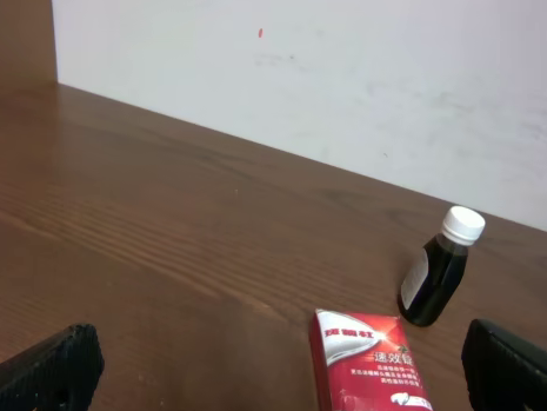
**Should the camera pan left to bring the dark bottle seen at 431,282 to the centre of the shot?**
no

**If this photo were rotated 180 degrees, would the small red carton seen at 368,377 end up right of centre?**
no

